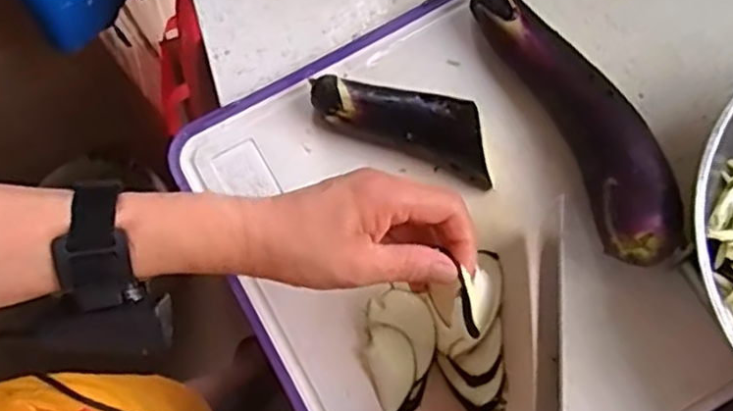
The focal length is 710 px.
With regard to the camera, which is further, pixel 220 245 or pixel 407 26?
pixel 407 26

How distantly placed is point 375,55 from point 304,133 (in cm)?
8.5

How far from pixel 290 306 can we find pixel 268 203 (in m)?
0.179

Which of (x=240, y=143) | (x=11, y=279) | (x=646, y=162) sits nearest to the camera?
(x=11, y=279)

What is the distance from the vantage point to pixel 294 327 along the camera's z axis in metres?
0.539

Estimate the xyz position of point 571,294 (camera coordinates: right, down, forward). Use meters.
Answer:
(0.151, 0.066, 0.526)

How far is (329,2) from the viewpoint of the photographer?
0.587 meters

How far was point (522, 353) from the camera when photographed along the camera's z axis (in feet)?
1.652

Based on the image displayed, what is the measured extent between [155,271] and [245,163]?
18.3 cm

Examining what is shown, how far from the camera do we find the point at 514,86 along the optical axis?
21.42 inches

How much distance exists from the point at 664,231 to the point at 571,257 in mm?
76

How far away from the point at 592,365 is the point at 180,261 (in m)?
0.308

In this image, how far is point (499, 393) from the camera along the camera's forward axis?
1.626ft

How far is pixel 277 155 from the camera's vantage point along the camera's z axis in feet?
1.778

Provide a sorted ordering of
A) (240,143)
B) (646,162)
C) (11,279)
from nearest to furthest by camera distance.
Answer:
(11,279) < (646,162) < (240,143)

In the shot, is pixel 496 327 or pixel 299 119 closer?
pixel 496 327

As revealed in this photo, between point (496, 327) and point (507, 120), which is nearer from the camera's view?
point (496, 327)

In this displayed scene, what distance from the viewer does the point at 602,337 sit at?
51.7 cm

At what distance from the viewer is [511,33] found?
521 millimetres

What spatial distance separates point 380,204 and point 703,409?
0.286 metres

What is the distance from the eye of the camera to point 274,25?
0.582 metres

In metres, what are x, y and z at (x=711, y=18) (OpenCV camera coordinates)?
(0.280, -0.152, 0.578)

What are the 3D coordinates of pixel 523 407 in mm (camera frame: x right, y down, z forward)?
(109, 140, 494)
